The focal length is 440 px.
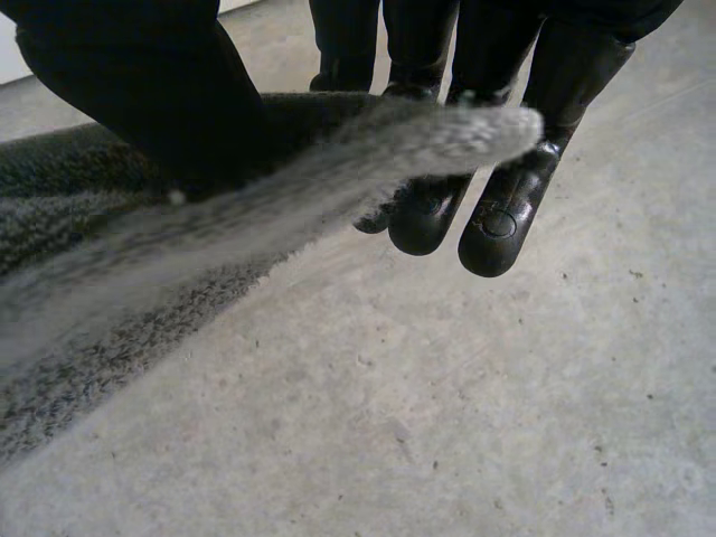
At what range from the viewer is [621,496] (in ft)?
2.21

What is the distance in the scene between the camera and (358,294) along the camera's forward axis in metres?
0.75

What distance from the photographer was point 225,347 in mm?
708

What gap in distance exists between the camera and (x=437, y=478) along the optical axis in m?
0.67

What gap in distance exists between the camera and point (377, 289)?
2.461 feet

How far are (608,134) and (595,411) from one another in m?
0.54

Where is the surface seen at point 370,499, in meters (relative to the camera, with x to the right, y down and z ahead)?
(0.025, 0.350, 0.653)

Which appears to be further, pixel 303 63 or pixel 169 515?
pixel 303 63

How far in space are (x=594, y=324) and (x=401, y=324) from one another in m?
0.34

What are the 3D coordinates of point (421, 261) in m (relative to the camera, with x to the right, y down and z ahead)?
(0.116, -0.006, 0.767)

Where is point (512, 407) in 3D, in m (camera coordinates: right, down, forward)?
(0.255, 0.230, 0.705)

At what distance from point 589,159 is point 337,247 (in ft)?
1.72

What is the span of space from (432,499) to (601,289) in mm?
459

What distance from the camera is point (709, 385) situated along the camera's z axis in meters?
0.73

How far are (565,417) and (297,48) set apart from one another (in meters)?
0.84

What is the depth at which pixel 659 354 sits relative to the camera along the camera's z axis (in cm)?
74.4

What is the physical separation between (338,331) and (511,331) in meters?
0.29

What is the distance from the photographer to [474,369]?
72.0cm

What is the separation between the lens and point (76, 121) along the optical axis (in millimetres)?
816
